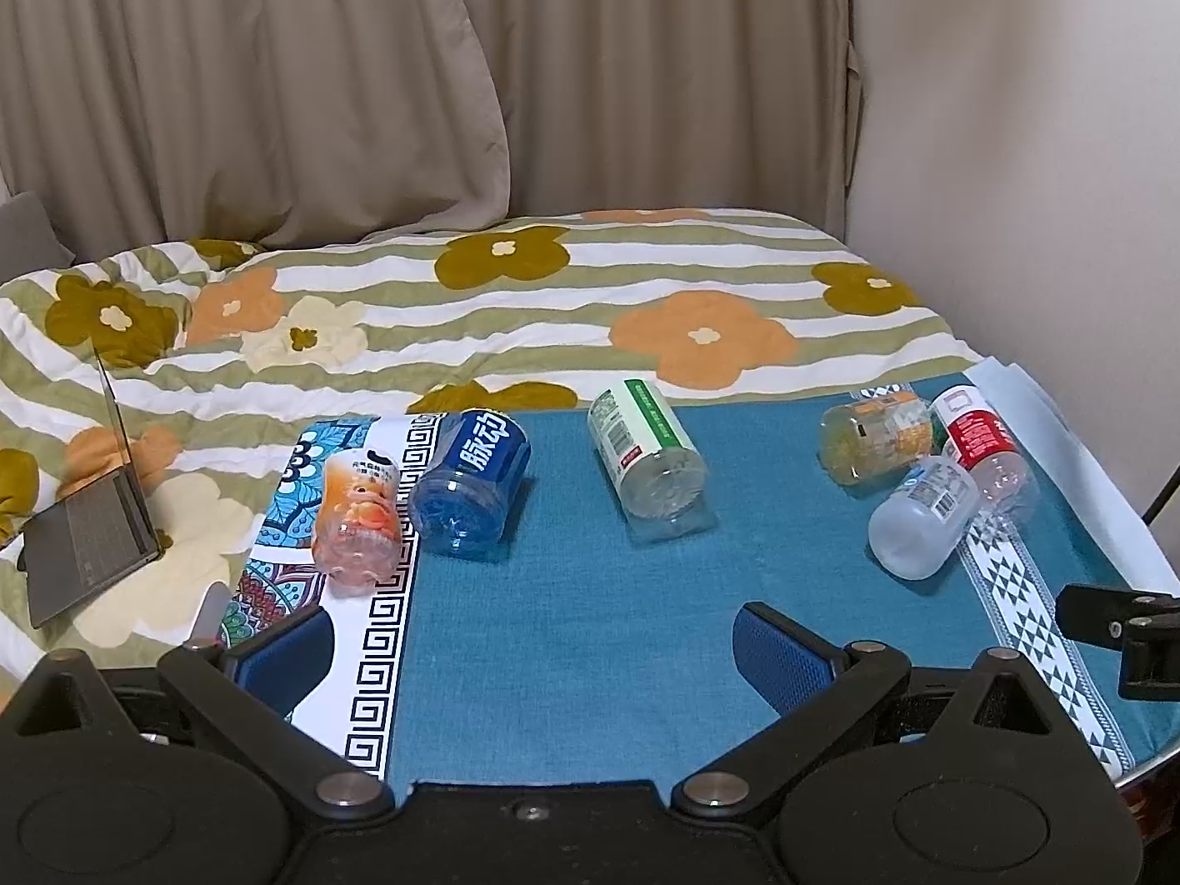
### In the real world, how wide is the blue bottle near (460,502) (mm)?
Something like 57 mm.

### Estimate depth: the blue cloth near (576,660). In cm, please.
Its depth is about 34.8 cm.

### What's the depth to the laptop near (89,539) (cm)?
I'd say 68.8 cm.

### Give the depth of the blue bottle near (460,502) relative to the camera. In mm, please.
Its depth is about 385 mm.

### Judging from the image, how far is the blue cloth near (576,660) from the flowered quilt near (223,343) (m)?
That's roughly 0.993 m.

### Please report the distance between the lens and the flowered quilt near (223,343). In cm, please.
The depth is 105.5 cm.

